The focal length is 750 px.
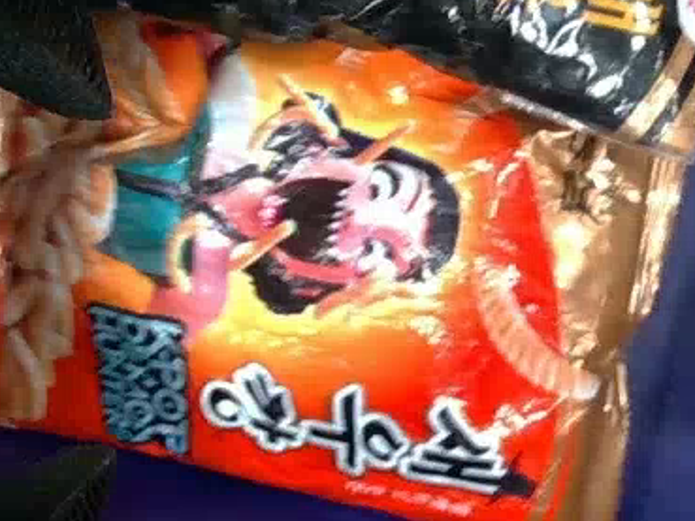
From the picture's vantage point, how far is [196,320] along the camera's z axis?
219mm

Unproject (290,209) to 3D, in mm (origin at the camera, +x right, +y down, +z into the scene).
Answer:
(-15, -14, 204)

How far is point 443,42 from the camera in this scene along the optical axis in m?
0.176

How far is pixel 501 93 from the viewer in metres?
0.180

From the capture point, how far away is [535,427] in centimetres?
20.7

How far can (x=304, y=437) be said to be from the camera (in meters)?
0.222

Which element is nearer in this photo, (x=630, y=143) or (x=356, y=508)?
(x=630, y=143)

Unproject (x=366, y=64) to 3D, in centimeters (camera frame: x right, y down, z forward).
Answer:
(0.5, -5.3, 20.3)

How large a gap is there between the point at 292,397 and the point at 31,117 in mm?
120

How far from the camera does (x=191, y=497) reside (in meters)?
0.240

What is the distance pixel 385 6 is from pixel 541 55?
3.9 centimetres

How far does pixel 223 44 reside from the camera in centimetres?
21.2

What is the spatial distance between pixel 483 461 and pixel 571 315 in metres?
0.050

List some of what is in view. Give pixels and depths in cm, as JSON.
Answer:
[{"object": "orange snack bag", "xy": [349, 284], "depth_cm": 20.3}]

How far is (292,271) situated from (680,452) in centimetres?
13.7

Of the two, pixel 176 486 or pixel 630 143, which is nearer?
pixel 630 143

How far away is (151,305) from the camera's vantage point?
22.3 centimetres
